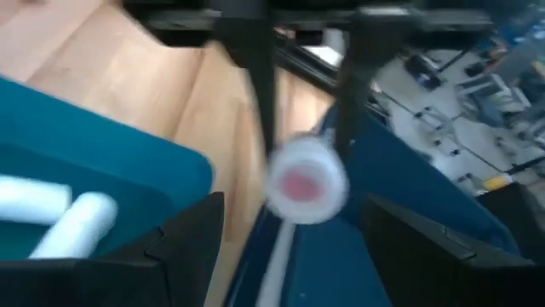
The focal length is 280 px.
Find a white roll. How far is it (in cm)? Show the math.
Position in the image: (71, 240)
Edge pixels: (61, 219), (93, 249)
Size in the image = √((93 - 61)² + (249 - 219)²) = 44 px
Real size ≈ 3.1 cm
Distance = focal length · real size / size in the image = 280 · 3.1 / 44 = 19.7 cm
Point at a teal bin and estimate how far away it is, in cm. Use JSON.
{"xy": [69, 147], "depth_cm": 22.5}
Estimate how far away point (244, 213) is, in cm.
30.3
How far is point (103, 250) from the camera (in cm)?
21.6
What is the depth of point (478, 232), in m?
0.33
